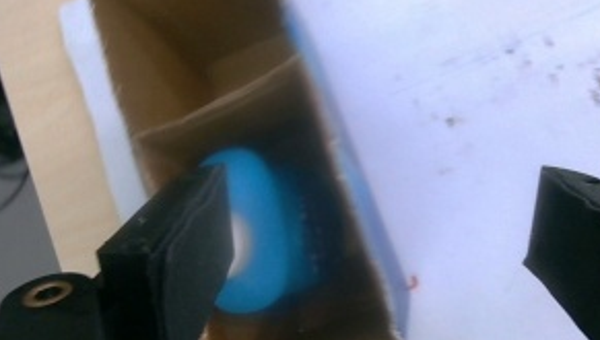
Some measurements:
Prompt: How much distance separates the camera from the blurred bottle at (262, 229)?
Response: 0.21 m

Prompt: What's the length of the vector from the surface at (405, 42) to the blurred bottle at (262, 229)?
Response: 0.24 m

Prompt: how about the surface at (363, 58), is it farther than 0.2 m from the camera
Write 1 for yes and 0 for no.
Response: 1

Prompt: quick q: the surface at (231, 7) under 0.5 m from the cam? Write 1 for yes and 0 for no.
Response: 1

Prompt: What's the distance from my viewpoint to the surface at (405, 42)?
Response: 0.38 m

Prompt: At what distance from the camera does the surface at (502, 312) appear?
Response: 0.34 m

